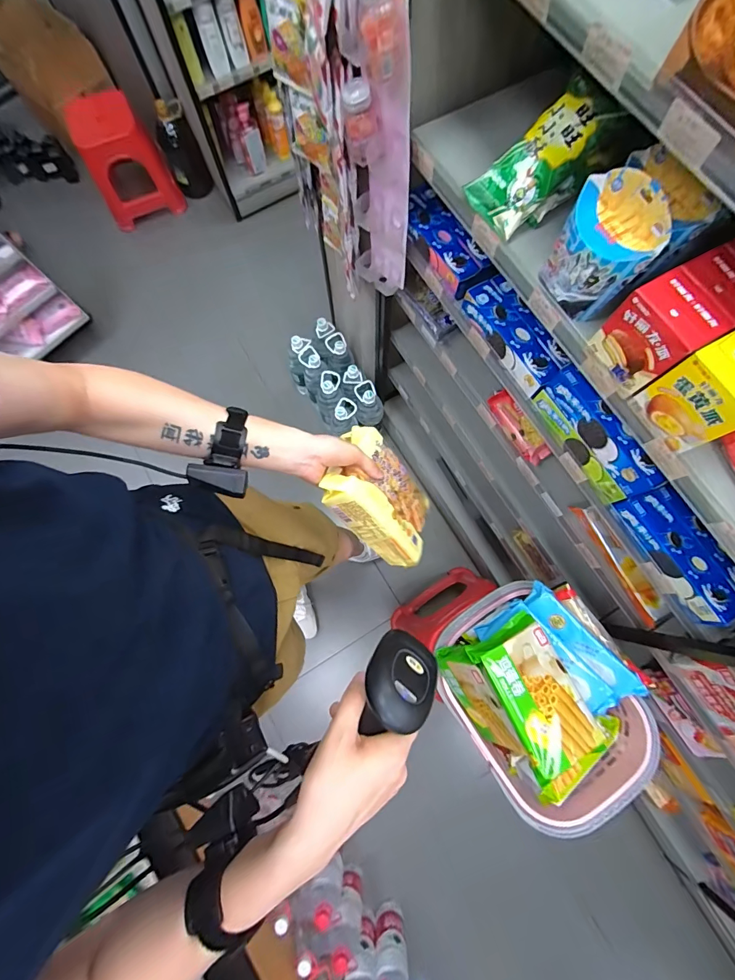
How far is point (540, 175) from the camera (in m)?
0.501
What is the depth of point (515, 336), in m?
0.650
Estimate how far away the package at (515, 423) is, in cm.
79.0
